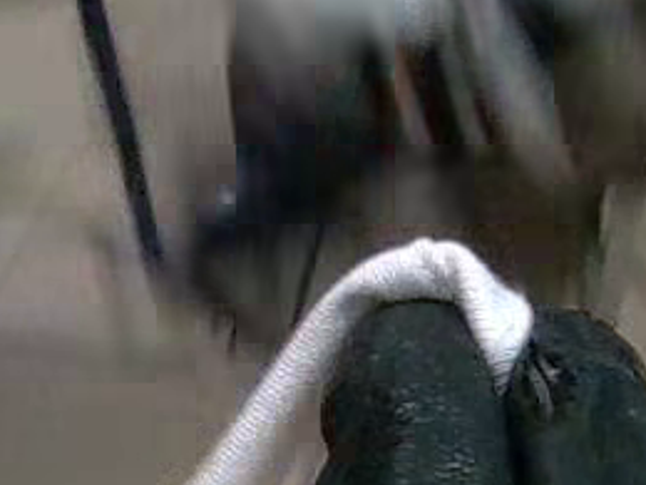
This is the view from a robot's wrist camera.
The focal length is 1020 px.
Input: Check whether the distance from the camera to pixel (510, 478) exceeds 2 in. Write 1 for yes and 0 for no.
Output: 1
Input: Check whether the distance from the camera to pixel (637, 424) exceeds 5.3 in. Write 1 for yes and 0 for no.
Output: 0
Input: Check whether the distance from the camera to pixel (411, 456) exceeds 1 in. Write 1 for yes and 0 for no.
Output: 1
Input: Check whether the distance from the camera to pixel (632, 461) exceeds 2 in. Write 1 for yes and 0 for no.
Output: 1
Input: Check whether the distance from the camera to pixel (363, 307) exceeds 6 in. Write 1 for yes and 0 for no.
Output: 0
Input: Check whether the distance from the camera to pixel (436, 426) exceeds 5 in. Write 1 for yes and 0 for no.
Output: 0
